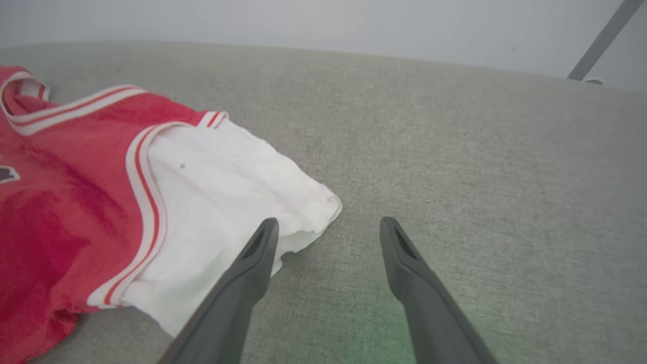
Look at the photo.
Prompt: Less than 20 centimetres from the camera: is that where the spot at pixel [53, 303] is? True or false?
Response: true

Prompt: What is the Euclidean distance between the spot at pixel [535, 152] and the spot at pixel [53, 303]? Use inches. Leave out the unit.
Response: 12.2

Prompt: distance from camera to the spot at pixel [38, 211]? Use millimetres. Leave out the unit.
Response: 129

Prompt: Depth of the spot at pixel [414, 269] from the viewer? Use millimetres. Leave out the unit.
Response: 78

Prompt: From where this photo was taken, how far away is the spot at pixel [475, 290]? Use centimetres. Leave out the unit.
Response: 13.0

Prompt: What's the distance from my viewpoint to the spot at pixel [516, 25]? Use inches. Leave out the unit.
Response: 14.1

